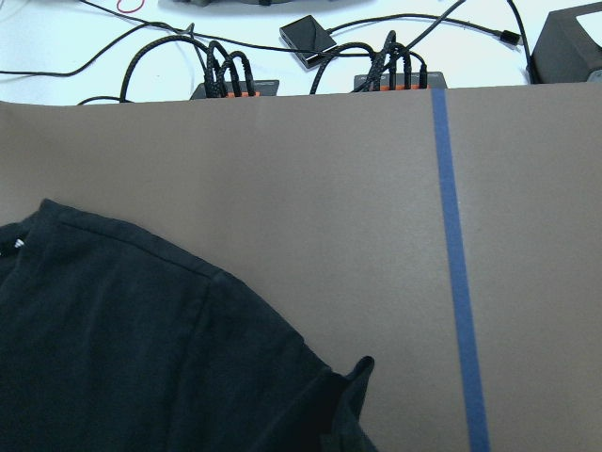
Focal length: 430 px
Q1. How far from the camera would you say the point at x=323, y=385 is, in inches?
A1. Maybe 9.4 in.

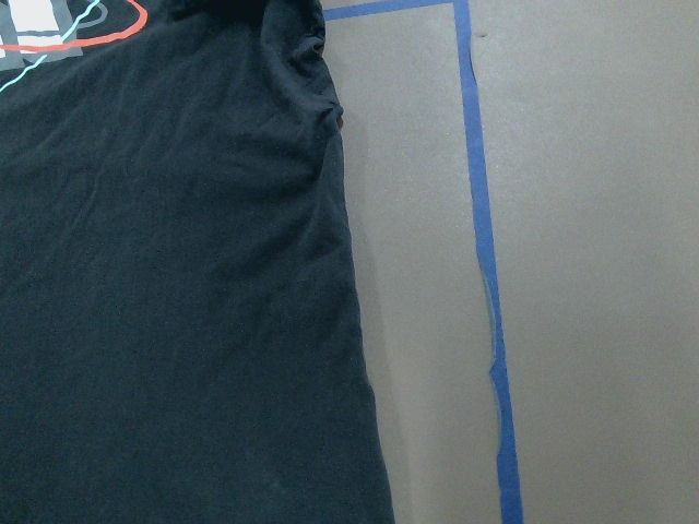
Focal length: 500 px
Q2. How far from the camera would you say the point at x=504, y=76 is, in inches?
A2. Maybe 12.5 in.

